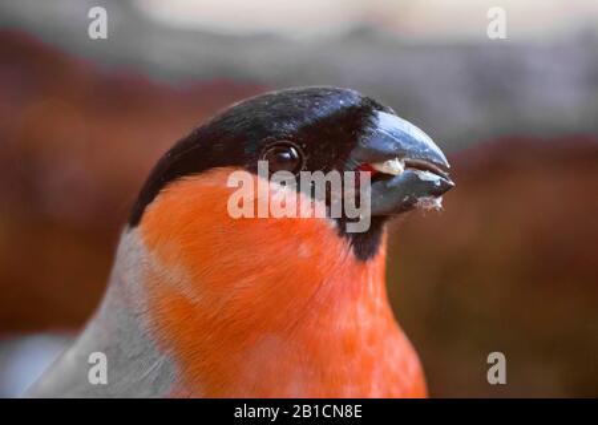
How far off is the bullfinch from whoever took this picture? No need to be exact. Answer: Approximately 14 cm.
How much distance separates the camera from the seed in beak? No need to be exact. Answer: Approximately 14 cm.
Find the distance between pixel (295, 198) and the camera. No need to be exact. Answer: Approximately 14 cm.
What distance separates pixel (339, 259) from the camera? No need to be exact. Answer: Approximately 14 cm.
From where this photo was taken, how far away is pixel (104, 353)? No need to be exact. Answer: Approximately 16 cm.
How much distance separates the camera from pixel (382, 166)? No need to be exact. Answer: Approximately 14 cm.
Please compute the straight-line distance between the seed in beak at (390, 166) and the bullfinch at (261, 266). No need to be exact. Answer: Approximately 2 cm.
